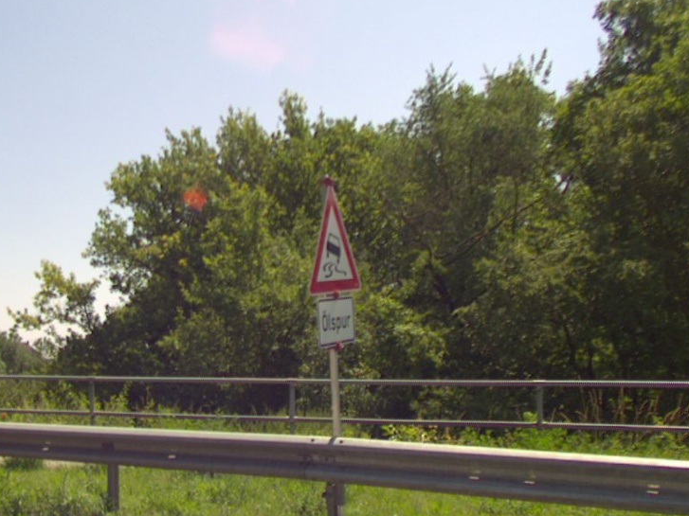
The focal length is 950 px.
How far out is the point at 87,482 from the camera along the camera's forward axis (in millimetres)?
8938

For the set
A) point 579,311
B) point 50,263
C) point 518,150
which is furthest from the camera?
point 50,263

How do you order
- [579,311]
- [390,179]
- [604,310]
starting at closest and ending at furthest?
1. [579,311]
2. [604,310]
3. [390,179]

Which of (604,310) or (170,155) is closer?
(604,310)

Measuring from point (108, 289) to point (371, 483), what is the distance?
906 inches

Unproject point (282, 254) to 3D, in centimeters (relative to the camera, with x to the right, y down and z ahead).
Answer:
(-166, -10, 2542)

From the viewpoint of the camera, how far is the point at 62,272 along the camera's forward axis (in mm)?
27898

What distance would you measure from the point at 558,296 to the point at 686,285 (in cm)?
435

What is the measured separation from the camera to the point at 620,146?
21.3 m

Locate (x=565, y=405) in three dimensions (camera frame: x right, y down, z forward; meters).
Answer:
(4.68, 3.20, 22.18)

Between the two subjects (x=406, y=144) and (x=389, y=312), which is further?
(x=406, y=144)

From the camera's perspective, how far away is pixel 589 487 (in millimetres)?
5991

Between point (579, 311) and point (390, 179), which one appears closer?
point (579, 311)

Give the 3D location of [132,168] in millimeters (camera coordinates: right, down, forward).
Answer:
(-7101, -3010, 31546)

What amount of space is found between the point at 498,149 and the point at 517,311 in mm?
5464

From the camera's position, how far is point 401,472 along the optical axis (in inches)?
251

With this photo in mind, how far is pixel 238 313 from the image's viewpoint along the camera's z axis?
2019 centimetres

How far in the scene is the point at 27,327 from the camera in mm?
26352

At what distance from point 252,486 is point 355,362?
14905 mm

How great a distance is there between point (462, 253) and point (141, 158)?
37.7 ft

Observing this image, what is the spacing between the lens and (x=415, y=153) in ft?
98.3

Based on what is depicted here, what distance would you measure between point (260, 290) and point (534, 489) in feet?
46.3

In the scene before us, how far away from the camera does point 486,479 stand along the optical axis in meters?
6.18
